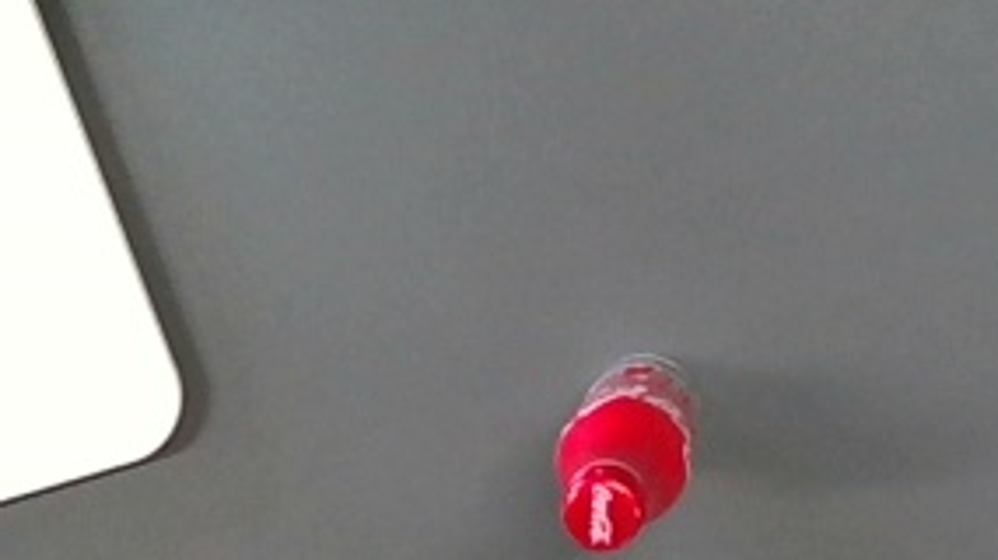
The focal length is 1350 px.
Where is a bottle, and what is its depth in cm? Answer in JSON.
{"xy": [628, 442], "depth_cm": 49.6}
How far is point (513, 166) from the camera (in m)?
0.60
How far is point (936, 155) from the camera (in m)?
0.60
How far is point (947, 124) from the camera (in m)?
0.59
